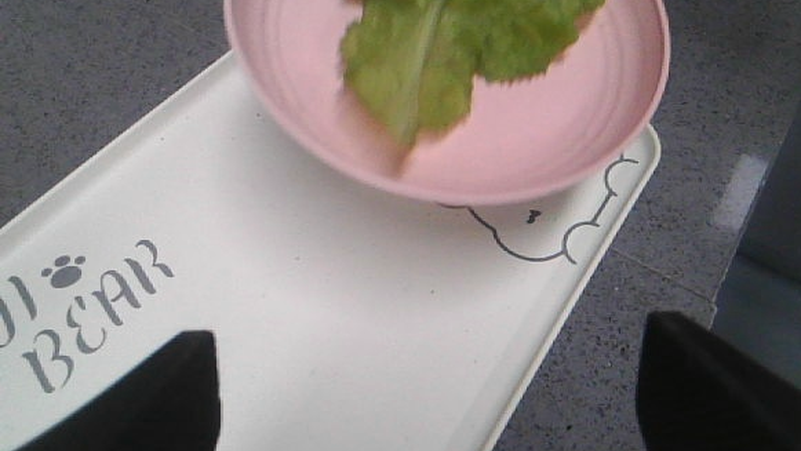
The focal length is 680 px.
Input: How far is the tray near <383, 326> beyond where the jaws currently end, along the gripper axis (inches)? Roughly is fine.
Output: 8 inches
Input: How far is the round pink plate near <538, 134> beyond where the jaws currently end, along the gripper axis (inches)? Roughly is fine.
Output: 9 inches
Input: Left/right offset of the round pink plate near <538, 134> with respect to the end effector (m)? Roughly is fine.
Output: right by 0.06 metres
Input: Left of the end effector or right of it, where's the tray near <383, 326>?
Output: left
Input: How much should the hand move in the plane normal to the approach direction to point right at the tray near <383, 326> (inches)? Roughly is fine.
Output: left by 1 inch; down by 4 inches
